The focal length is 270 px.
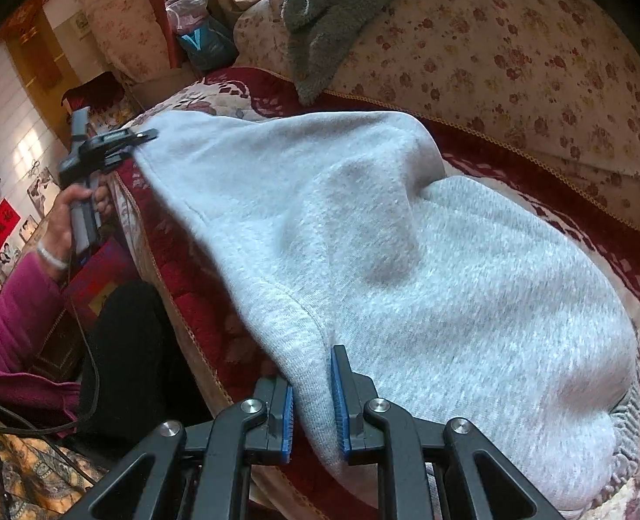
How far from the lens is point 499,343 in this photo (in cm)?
11.6

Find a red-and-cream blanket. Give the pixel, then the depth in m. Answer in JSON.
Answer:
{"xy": [244, 92], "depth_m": 0.606}

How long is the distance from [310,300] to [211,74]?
38.26 inches

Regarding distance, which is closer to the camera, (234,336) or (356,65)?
(234,336)

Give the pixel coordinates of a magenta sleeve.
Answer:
(8, 306)

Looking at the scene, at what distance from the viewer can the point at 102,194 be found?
0.910 feet

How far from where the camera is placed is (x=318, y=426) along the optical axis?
8.7 cm

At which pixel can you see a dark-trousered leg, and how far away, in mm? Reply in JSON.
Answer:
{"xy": [130, 340], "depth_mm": 268}

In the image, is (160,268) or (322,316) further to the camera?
(160,268)

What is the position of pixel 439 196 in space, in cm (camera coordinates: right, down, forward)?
(9.6, -5.2, 19.7)

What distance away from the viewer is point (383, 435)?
6.3 cm

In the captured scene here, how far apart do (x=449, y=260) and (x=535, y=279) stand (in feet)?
0.201

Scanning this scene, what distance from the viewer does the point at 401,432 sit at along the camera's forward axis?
0.199 ft

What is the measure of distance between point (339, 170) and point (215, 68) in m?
1.163

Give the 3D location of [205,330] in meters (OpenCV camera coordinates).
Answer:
(-0.111, 0.068, 0.237)

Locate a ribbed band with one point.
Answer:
(623,424)

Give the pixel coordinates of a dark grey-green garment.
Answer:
(326,40)

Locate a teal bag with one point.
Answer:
[204, 43]

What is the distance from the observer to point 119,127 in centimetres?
102.2

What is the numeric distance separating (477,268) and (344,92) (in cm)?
51.9

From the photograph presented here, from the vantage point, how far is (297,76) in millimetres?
551

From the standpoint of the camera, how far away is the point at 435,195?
0.650 feet

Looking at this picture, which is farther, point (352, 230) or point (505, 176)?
point (505, 176)
